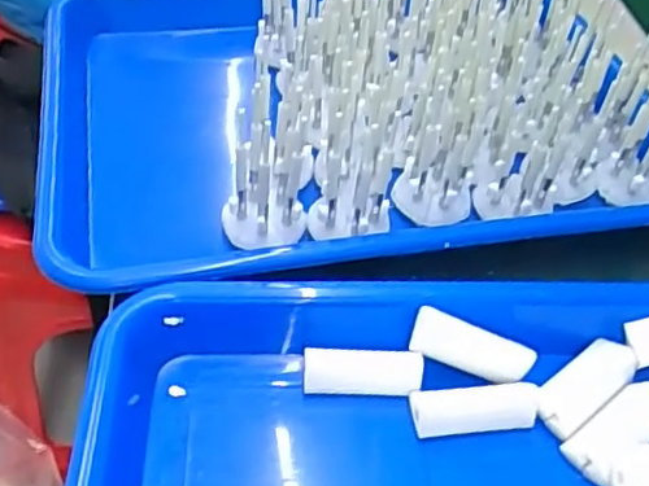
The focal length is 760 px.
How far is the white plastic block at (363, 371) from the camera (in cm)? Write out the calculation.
Opposite edges: (303, 371), (423, 374)
True size ≈ 4.7 cm
Size in pixels = √((423 - 303)² + (374 - 371)²) = 120 px
Distance from the camera = focal length × true size / size in pixels = 760 × 4.7 / 120 = 29.8 cm
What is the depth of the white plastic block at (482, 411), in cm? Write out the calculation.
Opposite edges: (411, 416), (536, 404)
True size ≈ 4.7 cm
Size in pixels = √((536 - 411)² + (416 - 404)²) = 126 px
Distance from the camera = focal length × true size / size in pixels = 760 × 4.7 / 126 = 28.3 cm
